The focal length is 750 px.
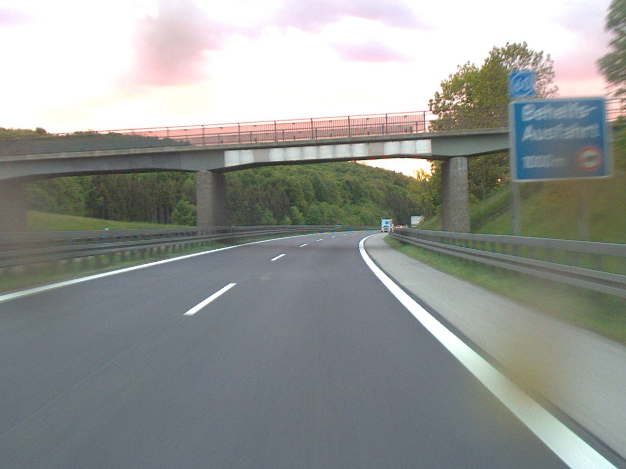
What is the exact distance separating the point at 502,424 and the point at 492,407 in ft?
1.06

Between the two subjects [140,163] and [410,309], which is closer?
[410,309]

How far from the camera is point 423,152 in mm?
44775

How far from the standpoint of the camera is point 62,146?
156ft

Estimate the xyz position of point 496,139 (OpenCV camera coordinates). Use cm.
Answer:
(1084, -537, 4416)

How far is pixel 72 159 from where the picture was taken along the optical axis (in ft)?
157

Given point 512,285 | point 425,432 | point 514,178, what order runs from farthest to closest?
point 514,178 > point 512,285 > point 425,432

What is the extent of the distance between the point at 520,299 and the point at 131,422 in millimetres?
10685

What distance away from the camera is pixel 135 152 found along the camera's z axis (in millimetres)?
46710

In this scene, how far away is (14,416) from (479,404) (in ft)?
12.5

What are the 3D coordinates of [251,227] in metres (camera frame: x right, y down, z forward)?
(-4.93, -0.50, 60.35)

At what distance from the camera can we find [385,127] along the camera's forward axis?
44773mm

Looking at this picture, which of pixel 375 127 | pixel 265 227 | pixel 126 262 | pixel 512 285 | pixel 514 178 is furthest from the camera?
pixel 265 227

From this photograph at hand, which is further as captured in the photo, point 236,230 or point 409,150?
point 236,230

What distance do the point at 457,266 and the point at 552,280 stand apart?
9083mm

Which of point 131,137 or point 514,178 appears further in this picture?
point 131,137

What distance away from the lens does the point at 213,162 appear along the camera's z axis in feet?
153

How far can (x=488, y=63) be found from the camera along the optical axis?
6373 centimetres

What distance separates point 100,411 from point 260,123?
133 feet

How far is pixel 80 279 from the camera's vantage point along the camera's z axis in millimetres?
19429

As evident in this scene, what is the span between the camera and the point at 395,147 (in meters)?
45.0

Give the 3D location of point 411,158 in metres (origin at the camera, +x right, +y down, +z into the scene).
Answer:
(6.46, -4.78, 49.28)

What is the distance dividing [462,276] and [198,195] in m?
27.7
